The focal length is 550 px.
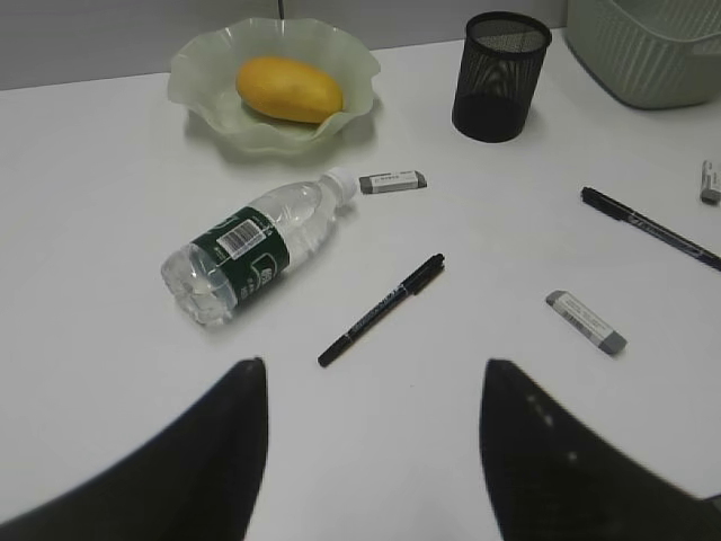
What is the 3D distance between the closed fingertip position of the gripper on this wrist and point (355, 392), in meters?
0.273

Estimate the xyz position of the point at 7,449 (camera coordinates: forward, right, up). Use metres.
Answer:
(0.355, -0.225, -0.127)

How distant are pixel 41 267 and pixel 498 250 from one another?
37.7cm

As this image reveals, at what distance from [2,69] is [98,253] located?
28.1 cm

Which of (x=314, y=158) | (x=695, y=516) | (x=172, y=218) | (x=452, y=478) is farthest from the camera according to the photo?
(x=314, y=158)

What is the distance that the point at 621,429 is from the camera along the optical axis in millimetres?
372

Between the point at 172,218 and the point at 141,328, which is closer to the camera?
the point at 141,328

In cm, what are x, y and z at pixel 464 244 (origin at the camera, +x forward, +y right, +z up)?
(47.8, 9.0, 0.5)

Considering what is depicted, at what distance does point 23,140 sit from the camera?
557 mm

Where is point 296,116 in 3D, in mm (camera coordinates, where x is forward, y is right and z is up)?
(561, -64, 135)

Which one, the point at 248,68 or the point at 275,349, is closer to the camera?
the point at 275,349

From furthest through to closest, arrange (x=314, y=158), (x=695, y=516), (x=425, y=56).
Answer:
(x=425, y=56), (x=314, y=158), (x=695, y=516)

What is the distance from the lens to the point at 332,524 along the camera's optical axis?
33.0 centimetres

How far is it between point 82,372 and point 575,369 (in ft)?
1.145

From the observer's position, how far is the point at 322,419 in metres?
0.372

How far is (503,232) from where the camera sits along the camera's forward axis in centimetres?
48.7

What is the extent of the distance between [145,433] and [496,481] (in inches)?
12.40

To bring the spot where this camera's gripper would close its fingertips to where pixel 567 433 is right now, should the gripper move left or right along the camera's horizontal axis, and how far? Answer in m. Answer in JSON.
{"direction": "right", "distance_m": 0.029}

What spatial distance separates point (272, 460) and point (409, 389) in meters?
0.103

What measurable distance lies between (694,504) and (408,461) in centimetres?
30.4

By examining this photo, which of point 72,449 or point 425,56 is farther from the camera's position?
point 425,56

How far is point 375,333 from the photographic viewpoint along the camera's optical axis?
41.7cm

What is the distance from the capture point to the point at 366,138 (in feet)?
1.872

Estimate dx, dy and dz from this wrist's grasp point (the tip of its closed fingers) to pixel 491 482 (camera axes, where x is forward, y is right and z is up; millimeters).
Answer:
(-10, 23, -11)

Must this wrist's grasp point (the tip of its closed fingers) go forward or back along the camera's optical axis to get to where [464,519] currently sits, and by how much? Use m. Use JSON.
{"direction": "forward", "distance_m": 0.214}

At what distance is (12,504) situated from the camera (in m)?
0.334

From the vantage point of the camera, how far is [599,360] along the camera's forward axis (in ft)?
1.334
